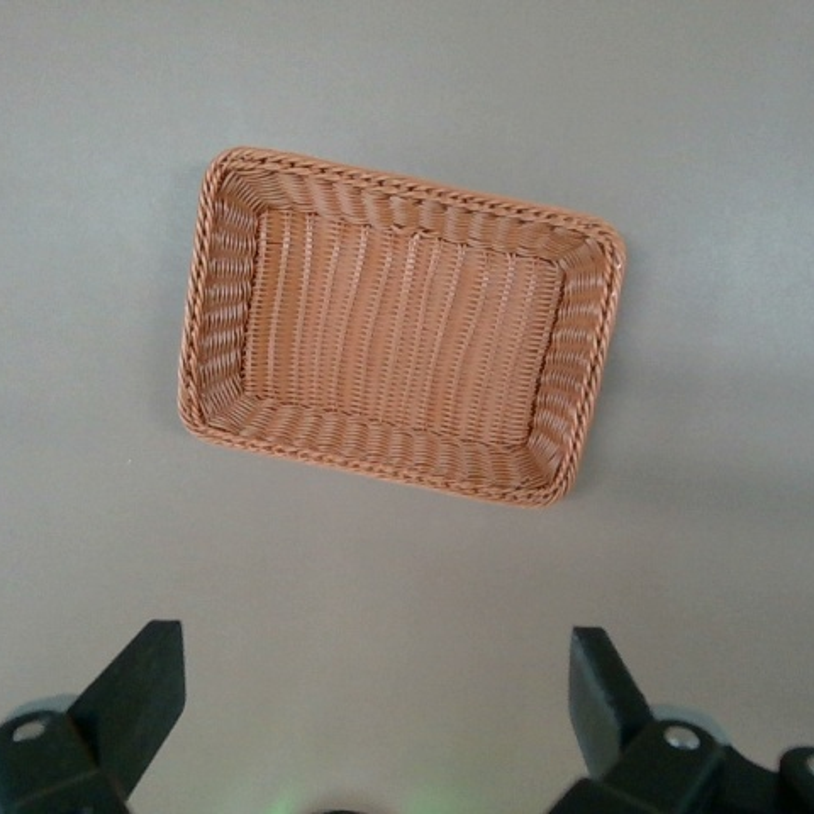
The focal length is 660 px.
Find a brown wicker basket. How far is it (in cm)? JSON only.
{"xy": [389, 326], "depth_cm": 59.7}
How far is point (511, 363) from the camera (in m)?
0.599
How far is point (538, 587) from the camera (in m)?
0.647
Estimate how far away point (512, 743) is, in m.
0.681
